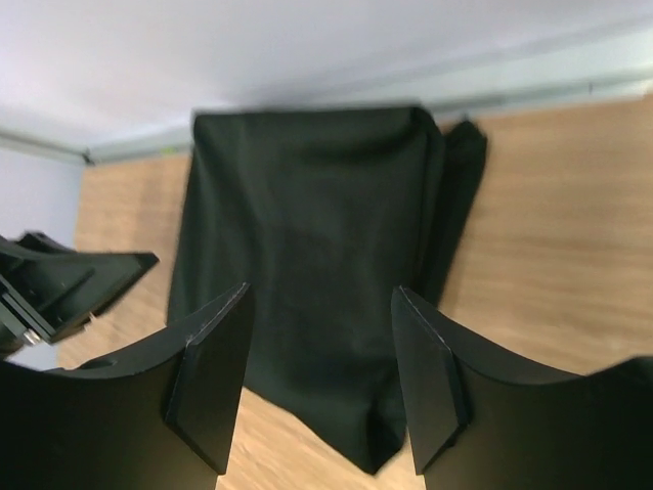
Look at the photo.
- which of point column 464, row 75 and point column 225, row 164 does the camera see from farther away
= point column 225, row 164
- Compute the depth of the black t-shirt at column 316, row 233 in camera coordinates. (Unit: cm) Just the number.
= 24.9
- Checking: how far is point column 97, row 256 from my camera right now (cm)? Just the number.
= 31.5
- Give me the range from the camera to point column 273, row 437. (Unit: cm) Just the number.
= 28.5
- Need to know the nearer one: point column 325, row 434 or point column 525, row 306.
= point column 525, row 306
